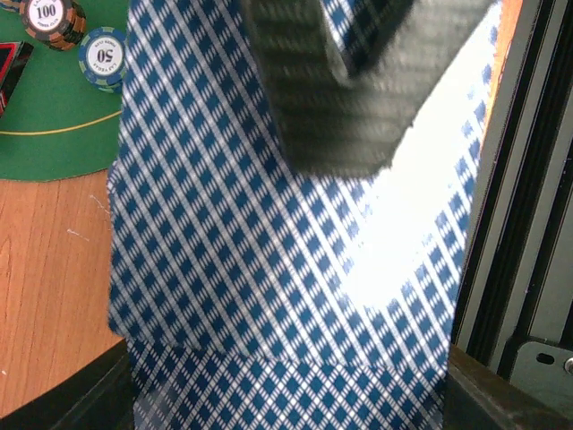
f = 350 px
From the camera, the spot at column 29, row 270 is more distant than the spot at column 188, row 110 by 210 mm.
From the camera, the spot at column 114, row 97 is more distant than the spot at column 220, row 49 by 196 mm.
From the camera, the spot at column 517, row 318 is more distant than the spot at column 134, row 258 by 173 mm.
From where the picture was taken, the spot at column 18, row 331 is about 276 mm away.
As the crow flies, the spot at column 188, row 110 to the spot at column 220, row 49 is 12 mm.
